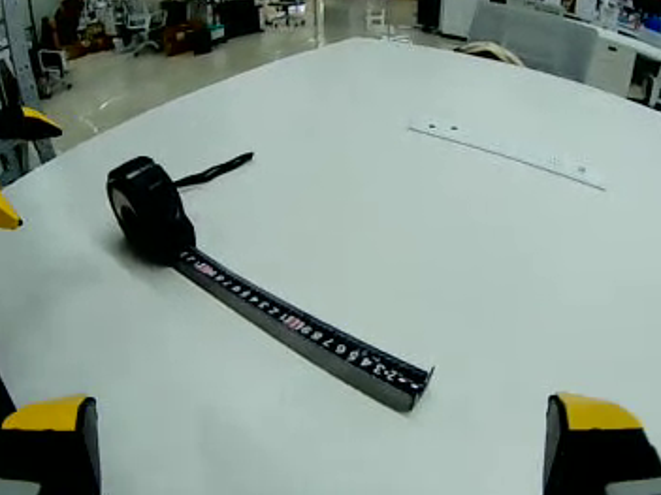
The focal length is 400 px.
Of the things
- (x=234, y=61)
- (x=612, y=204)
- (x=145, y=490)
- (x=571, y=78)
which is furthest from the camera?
(x=234, y=61)

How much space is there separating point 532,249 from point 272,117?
1.399 feet

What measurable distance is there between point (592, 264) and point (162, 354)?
0.381 meters

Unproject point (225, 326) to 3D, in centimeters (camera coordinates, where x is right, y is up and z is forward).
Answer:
(-7.8, -6.0, 28.4)

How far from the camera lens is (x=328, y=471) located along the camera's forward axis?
20.2 cm

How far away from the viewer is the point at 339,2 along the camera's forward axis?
5235mm

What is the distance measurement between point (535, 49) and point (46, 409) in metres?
1.306

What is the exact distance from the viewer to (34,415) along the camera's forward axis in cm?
8.4

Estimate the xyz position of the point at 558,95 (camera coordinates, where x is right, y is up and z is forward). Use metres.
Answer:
(0.502, 0.323, 0.720)

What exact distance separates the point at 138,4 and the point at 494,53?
5.053m

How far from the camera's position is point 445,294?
0.305 metres

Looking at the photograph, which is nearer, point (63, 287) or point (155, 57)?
point (63, 287)

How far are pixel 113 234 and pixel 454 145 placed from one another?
43.3 centimetres

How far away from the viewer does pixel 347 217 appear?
0.385 m

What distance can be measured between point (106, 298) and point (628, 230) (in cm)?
53.6

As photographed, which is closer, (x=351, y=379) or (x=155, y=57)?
(x=351, y=379)

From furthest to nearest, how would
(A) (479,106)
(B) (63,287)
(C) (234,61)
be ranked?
(C) (234,61), (A) (479,106), (B) (63,287)

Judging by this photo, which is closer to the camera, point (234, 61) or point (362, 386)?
point (362, 386)

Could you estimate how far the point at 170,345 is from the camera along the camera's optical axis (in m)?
0.270

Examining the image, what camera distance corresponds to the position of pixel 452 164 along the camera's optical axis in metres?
0.467

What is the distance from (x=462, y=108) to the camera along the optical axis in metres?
0.617

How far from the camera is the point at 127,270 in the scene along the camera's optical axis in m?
0.330

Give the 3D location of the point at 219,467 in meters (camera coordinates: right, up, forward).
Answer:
(-0.064, -0.130, 0.201)
